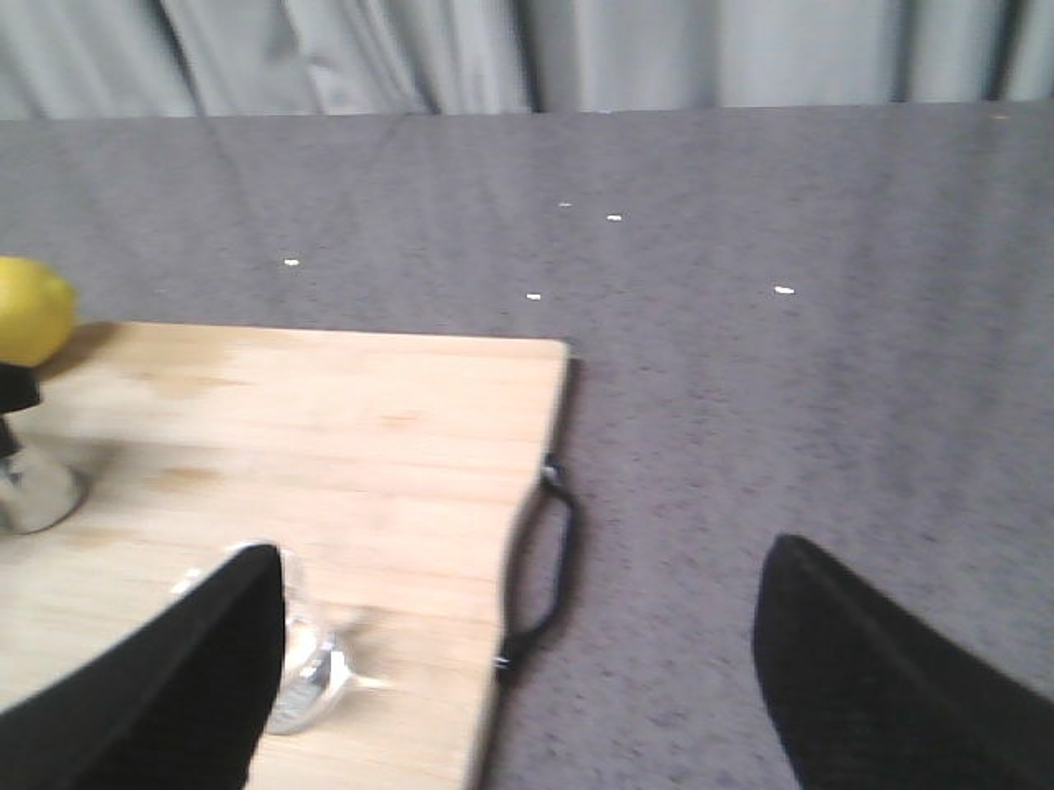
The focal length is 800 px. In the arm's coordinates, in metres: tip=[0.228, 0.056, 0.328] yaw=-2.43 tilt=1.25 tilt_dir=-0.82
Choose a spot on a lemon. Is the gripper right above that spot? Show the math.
Lemon: pixel (38, 300)
Spot straight below the gripper: below the image
Gap right in the image ≈ -0.292 m
Gap up in the image ≈ 0.319 m
Image right, in the arm's axes = (cos(yaw), sin(yaw)) = (cos(-2.43), sin(-2.43)) = (-0.757, -0.653)
Image up, in the arm's axes = (-sin(yaw), cos(yaw)) = (0.653, -0.757)
Move = gap right × image right + gap up × image up = -0.292 × (-0.757, -0.653) + 0.319 × (0.653, -0.757) = (0.429, -0.051) m
Target = tip + move = (0.228, 0.056) + (0.429, -0.051) = (0.657, 0.005) m
Length of the move = √(0.429² + (-0.051)²) = 0.432 m
Lined up (within 0.02 m)? 0.432 ≥ 0.02, so no
